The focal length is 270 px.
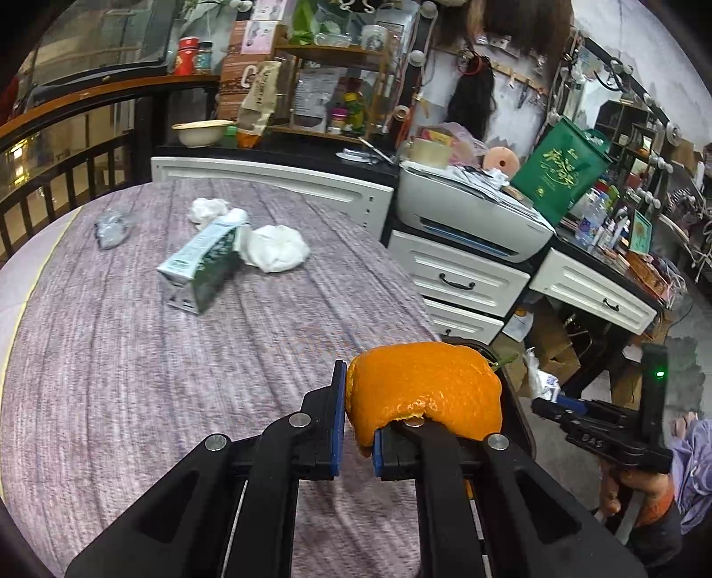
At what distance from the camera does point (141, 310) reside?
209mm

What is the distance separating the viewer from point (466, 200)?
55.3 cm

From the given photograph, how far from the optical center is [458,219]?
1.953 feet

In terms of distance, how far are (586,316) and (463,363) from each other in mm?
1399

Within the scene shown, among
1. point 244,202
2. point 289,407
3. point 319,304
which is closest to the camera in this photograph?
point 289,407

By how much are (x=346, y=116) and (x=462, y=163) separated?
404 mm

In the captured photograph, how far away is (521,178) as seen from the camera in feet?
2.139

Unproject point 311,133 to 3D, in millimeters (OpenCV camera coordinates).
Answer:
(-136, -488, 694)

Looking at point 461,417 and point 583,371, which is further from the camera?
point 583,371

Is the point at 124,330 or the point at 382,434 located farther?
the point at 124,330

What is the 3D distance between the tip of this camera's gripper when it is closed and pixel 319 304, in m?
0.148

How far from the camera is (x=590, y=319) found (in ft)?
3.144

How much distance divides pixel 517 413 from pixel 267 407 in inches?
17.12

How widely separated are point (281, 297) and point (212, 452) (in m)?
0.216

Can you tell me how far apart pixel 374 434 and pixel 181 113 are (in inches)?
58.09

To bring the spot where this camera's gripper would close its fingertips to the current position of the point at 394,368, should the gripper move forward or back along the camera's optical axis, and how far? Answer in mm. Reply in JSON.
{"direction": "back", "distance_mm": 34}

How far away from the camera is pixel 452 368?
0.303 ft

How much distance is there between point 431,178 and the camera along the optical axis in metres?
0.551

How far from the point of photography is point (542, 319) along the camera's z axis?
3.355 feet

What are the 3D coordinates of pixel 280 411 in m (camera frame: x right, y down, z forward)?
(-0.055, 0.081, 0.179)

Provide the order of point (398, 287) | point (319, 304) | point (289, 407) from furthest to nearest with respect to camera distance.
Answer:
point (398, 287) > point (319, 304) > point (289, 407)

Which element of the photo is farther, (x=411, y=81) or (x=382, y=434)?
(x=411, y=81)

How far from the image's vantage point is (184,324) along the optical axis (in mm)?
213

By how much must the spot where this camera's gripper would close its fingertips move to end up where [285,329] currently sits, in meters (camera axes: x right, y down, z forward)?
(-0.064, -0.007, 0.107)

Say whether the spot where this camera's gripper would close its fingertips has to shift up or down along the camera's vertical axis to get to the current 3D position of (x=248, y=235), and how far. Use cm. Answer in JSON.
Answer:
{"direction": "up", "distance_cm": 10.0}

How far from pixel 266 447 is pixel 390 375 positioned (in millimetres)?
50

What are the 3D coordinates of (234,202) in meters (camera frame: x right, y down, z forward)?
(-0.212, -0.167, 0.418)
